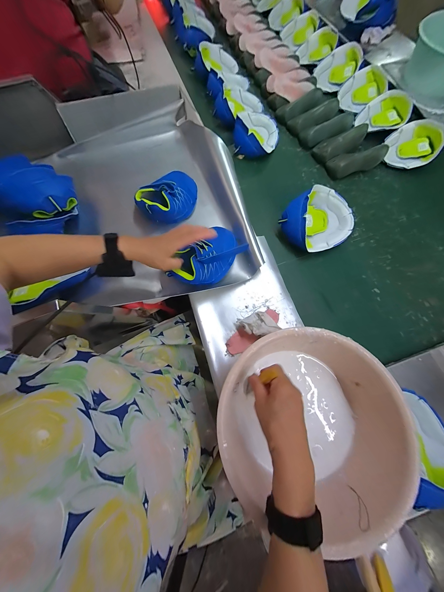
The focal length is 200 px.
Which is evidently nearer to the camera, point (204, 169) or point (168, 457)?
point (168, 457)

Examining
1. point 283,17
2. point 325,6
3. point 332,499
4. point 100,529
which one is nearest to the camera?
point 100,529

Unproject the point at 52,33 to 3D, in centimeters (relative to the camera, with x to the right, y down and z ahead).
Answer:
(-46.4, -72.1, 54.8)

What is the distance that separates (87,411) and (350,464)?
1.524 ft

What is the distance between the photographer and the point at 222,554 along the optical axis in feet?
2.975

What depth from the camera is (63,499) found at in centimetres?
15.2

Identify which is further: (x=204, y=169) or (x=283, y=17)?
(x=283, y=17)

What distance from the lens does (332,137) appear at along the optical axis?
27.81 inches

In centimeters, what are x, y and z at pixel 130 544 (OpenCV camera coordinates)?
(-7.9, 21.4, 17.2)

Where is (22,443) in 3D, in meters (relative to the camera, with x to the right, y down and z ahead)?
(-0.155, 0.114, 0.155)

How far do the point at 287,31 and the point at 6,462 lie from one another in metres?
1.670

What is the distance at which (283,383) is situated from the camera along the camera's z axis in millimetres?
308

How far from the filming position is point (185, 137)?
2.376 ft

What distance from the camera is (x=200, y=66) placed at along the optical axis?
871 mm

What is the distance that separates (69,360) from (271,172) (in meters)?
0.766

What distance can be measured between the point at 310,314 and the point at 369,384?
0.202 meters

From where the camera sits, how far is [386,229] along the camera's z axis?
0.619 meters

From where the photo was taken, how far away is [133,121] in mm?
659

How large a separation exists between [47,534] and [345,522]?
396mm

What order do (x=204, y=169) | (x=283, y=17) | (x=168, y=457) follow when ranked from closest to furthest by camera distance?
(x=168, y=457) → (x=204, y=169) → (x=283, y=17)

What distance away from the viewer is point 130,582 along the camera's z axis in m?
0.163

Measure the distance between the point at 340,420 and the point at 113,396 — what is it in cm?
43.9

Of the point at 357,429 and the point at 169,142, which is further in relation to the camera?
the point at 169,142
